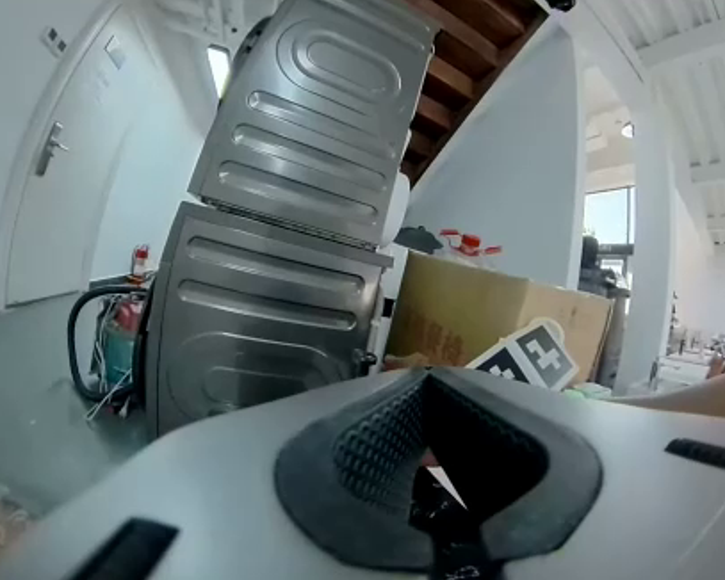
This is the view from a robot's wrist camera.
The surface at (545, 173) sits 1031 mm from the camera.
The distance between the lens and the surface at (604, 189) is 2972 mm.
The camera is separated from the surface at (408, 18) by 593 mm.
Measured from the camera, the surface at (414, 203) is 2344 mm away.
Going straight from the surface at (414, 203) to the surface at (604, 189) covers 3486 mm.
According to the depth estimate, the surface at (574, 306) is 596 mm from the camera.
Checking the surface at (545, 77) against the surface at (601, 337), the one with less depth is the surface at (601, 337).
